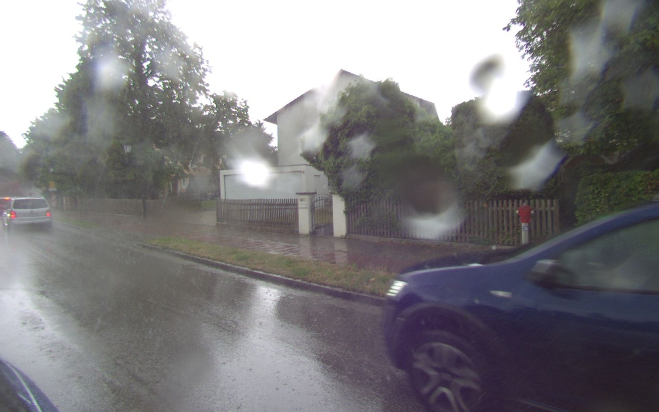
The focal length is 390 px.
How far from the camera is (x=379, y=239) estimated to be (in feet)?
34.7

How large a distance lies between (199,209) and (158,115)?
708 centimetres

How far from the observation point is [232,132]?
27.7 meters

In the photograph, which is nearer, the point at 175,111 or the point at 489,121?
the point at 489,121

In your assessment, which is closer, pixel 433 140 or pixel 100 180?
pixel 433 140

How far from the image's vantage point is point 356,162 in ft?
35.7

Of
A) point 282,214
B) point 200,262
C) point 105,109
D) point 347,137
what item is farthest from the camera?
point 105,109

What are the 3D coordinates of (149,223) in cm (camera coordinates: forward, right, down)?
(2252, -1032, 95)

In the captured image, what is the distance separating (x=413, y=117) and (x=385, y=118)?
1.00 m

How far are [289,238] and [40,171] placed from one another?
4213 cm

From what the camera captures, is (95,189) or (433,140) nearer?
(433,140)

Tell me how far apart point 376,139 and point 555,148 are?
433cm

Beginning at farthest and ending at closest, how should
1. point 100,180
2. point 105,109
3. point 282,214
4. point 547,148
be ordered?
1. point 100,180
2. point 105,109
3. point 282,214
4. point 547,148

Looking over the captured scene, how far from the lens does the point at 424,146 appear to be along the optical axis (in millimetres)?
10110

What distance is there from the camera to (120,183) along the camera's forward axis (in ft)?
101

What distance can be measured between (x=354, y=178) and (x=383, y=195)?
105 cm

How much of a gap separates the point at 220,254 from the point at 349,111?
5271 millimetres

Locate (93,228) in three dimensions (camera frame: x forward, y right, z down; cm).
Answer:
(1936, -1157, 107)

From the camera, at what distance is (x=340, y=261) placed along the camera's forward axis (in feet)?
37.8

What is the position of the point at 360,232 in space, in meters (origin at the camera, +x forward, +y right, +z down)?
(11.23, 0.89, 0.73)

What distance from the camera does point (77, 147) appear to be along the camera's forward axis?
28.8 metres

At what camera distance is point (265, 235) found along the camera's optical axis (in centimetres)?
1411

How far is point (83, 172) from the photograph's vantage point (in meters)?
28.4
